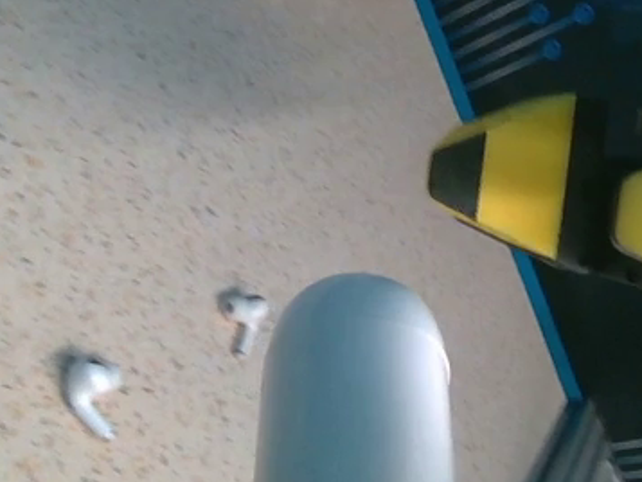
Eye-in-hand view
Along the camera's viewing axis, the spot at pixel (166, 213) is 34.2 cm out.
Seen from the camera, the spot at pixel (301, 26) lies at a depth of 50.1 cm.
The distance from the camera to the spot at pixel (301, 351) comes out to 7.3 cm.
